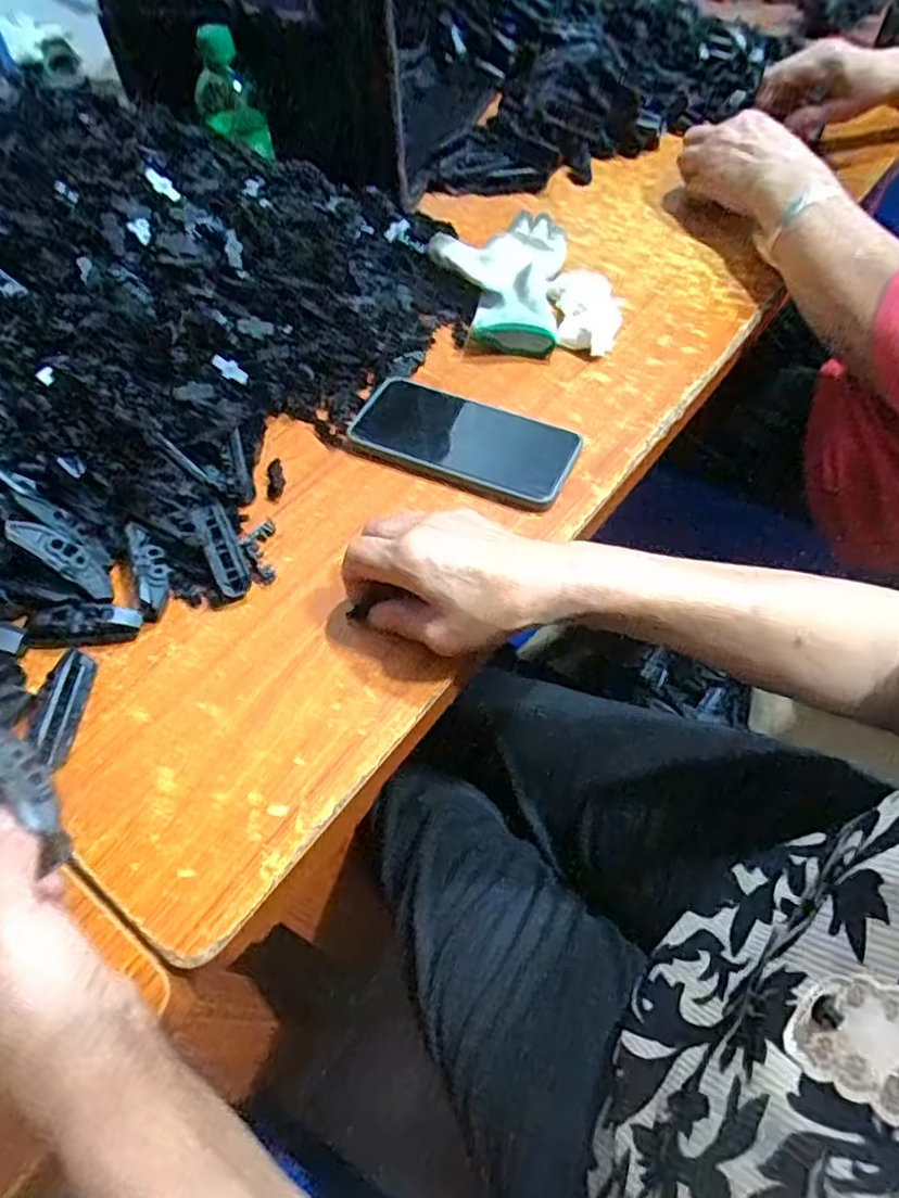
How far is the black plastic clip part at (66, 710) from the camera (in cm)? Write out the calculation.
Opposite edges: (82, 651), (42, 761)
Physical size across the line of sight ~ 6.7 cm
Size in pixels = sqrt((82 - 42)**2 + (761 - 651)**2) = 117 px
Focal length ~ 670 px
Distance = focal length * physical size / size in pixels = 670 * 6.7 / 117 = 38.4 cm
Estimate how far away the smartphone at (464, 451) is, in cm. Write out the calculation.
Opposite edges: (361, 410), (568, 477)
Physical size across the line of sight ~ 16.0 cm
Size in pixels = sqrt((568 - 361)**2 + (477 - 410)**2) = 218 px
Distance = focal length * physical size / size in pixels = 670 * 16.0 / 218 = 49.2 cm
